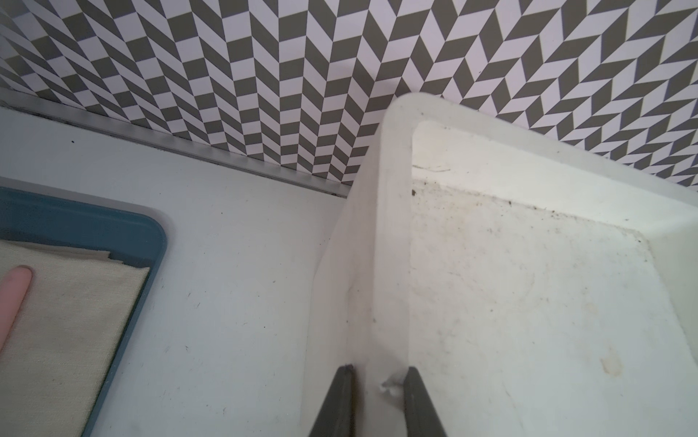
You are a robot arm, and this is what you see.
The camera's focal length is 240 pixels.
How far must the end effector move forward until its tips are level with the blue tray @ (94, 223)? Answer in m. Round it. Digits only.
0.19

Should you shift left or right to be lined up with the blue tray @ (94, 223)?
left

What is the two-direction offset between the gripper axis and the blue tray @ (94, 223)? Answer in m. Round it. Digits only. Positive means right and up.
[-0.31, -0.03]

